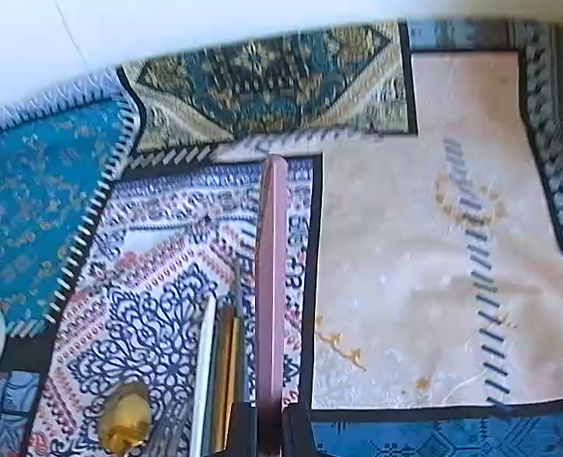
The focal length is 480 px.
camera-to-spot at (92, 30) minus camera-to-spot at (333, 322) in cm? A rough figure will do. Answer: Estimated 12 centimetres.
Check: the spot at (106, 33) nearer than 83 centimetres to camera? Return a boolean. Answer: true
How far back from the lens is the spot at (342, 414) in cm? A rough figure will do. Answer: I'd estimate 23 centimetres.
What depth would a depth sensor at the camera report for the spot at (132, 253) in cm? A rough figure will do. Answer: 33 centimetres, roughly.
